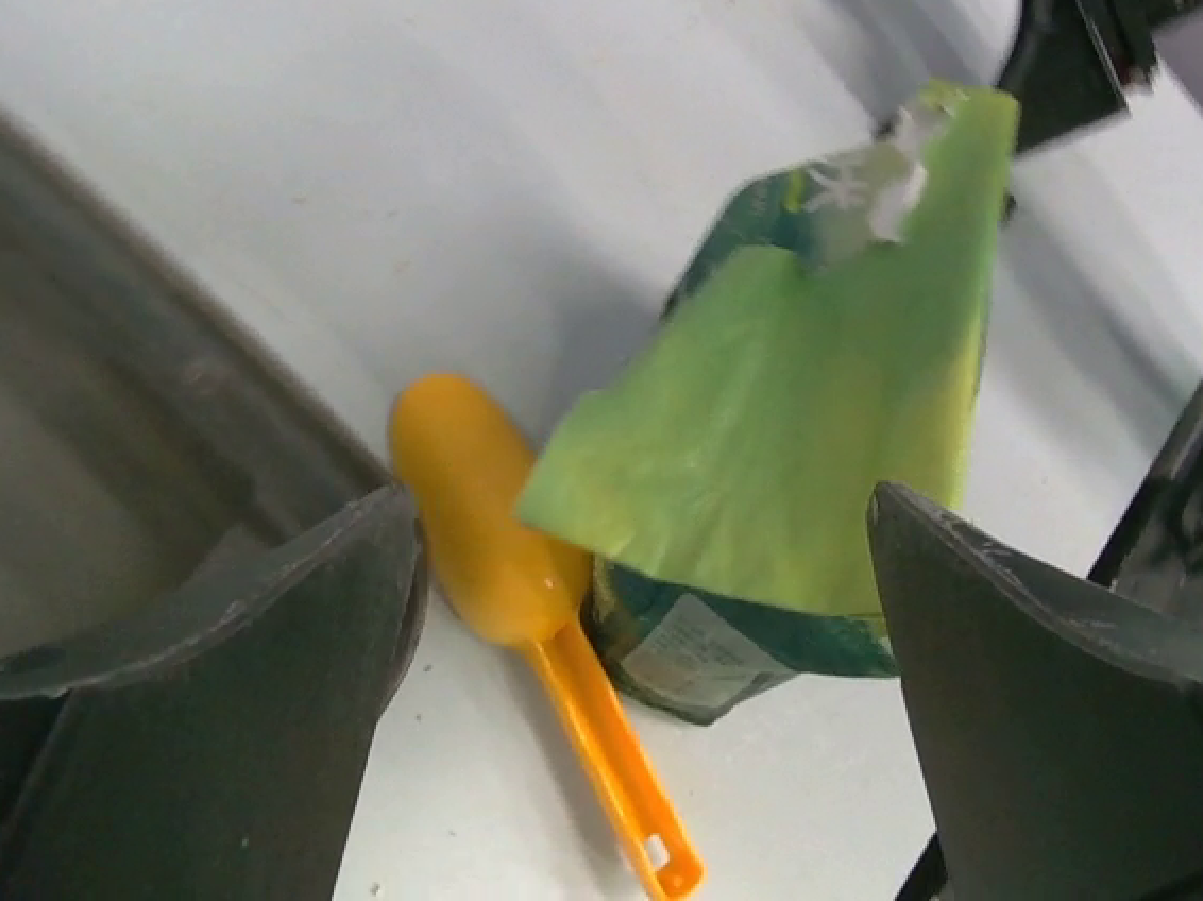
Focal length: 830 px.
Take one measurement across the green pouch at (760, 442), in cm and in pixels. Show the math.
Actual size ≈ 23.2 cm
Endpoints: (661, 707), (872, 146)
Size in pixels = sqrt((872 - 661)^2 + (707 - 146)^2) = 599 px
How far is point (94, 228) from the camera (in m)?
0.26
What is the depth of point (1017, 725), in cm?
9.0
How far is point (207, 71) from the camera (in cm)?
36.0
